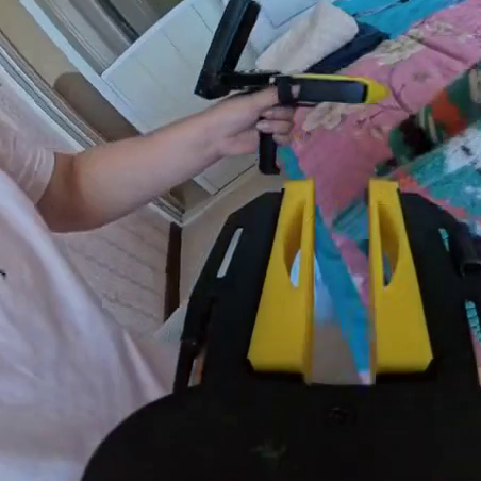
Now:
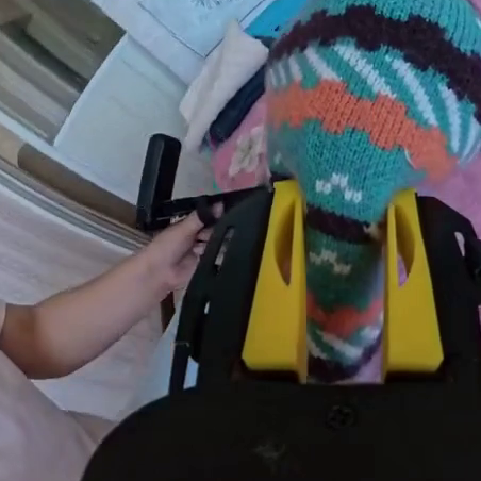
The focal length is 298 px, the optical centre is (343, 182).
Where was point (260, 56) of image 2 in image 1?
[350, 31]
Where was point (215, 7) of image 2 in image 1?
out of view
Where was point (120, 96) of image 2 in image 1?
[185, 42]
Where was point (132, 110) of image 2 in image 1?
[192, 58]
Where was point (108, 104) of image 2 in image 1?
[170, 47]
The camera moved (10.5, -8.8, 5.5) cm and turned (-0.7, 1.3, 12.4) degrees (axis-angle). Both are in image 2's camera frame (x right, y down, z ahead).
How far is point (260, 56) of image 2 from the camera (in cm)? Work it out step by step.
Same point in image 1: (350, 31)
Lens distortion: too large to triangulate
Estimated depth ≈ 59.3 cm
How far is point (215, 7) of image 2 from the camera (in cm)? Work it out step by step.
Same point in image 1: out of view, so can't triangulate
Estimated depth ≈ 84.5 cm
